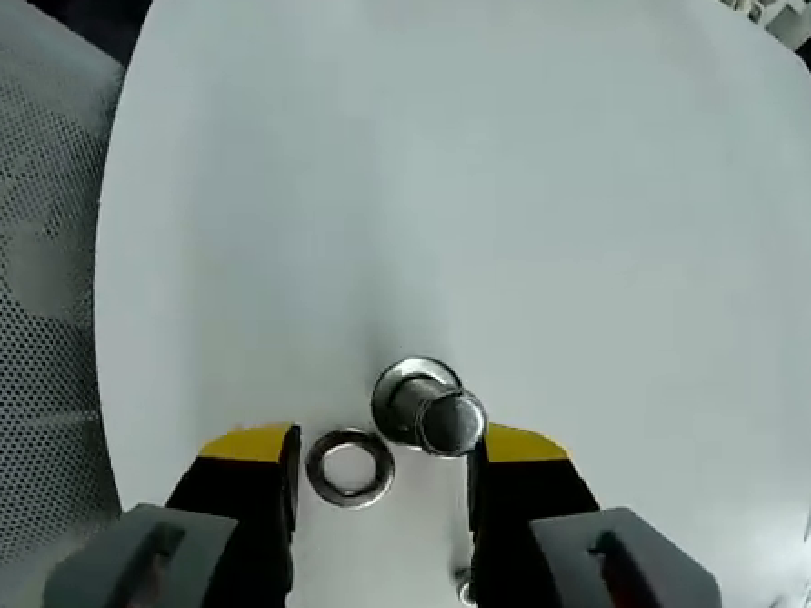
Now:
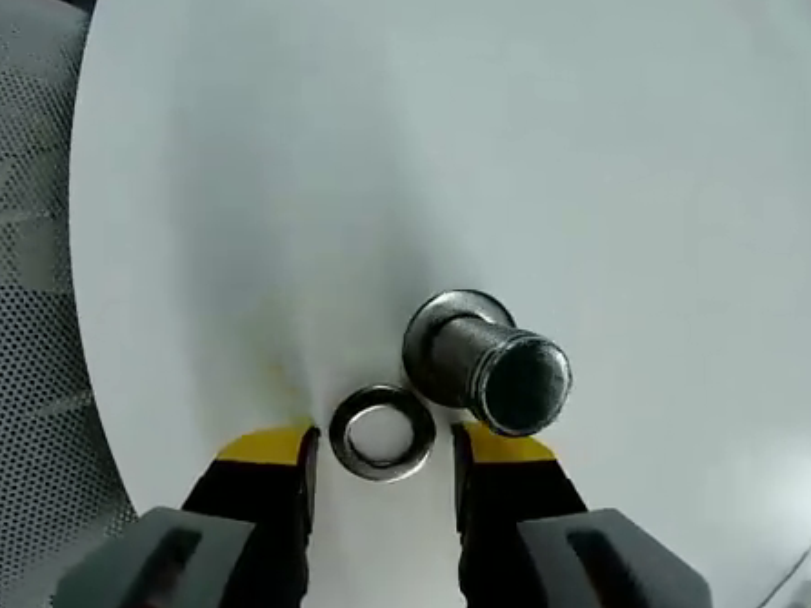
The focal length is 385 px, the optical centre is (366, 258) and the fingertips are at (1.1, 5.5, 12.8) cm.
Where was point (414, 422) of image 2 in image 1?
[377, 460]
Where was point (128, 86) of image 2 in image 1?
[156, 140]
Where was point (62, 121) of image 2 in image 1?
[73, 155]
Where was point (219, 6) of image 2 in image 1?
[244, 79]
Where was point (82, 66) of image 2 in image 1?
[116, 111]
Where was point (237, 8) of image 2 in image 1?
[259, 84]
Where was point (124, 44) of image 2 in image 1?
[156, 98]
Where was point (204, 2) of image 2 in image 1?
[231, 73]
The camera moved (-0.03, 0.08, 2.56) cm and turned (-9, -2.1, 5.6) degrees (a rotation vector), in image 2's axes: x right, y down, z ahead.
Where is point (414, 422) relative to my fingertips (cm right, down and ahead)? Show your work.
Same point in image 1: (377, 460)
Lens distortion: too large to triangulate
Estimated depth ≈ 11.2 cm
Right of the camera ≈ 1.5 cm
Down from the camera ≈ 5.1 cm
From the fingertips = (right, down, depth) − fingertips = (1.5, 5.1, 11.2) − (1.1, 5.5, 12.8) = (0.4, -0.4, -1.6) cm
Between the fingers? yes
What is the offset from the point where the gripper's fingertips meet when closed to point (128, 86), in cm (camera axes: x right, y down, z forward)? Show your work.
Same point in image 1: (156, 140)
Lens distortion: too large to triangulate
Estimated depth ≈ 13.4 cm
Right of the camera ≈ -10.5 cm
Down from the camera ≈ -7.6 cm
From the fingertips = (right, down, depth) − fingertips = (-10.5, -7.6, 13.4) − (1.1, 5.5, 12.8) = (-11.6, -13.1, 0.6) cm
Between the fingers? no
